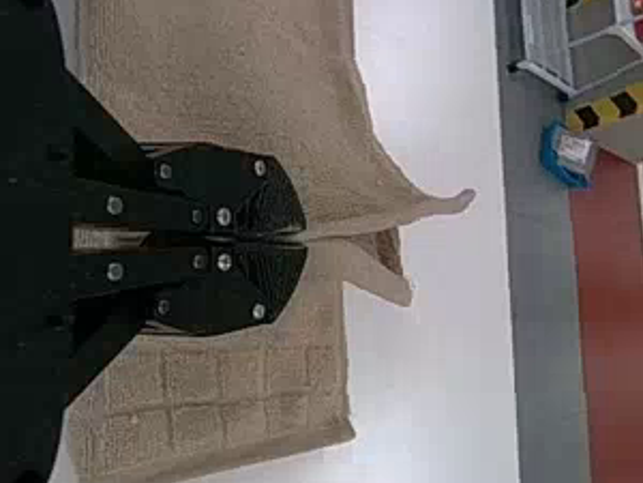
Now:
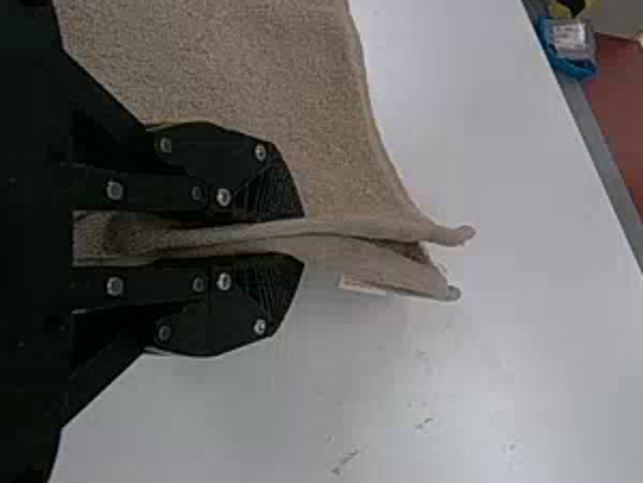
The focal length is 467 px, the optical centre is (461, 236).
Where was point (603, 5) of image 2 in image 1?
[612, 131]
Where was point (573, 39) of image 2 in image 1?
[576, 152]
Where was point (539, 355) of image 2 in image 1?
out of view
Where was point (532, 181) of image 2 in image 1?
[448, 418]
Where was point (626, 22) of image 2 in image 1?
[630, 148]
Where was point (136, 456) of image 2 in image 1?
out of view
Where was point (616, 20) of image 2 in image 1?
[621, 143]
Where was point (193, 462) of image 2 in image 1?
out of view
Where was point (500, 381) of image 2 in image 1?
out of view
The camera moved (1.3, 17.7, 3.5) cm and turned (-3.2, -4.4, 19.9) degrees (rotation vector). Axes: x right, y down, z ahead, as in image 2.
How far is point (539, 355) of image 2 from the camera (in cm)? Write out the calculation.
Match in image 1: out of view, so can't triangulate
Depth by eye: about 33.2 cm
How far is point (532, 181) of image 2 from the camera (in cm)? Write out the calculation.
Match in image 1: (448, 418)
Lens distortion: small
With the camera's turn undone = (448, 418) rotated by (3.2, 4.4, -19.9) degrees = (541, 378)
Shift in y = 378 - 181 = 197 px
Pixels from centre = 378 - 236 = 142 px
Depth = (focal length * move down - pixels from centre * move ahead) / shift = (467 * 17.7 - 142 * 3.5) / 197 = (8265.9 - 497) / 197 = 7768.9 / 197 = 39.4 cm
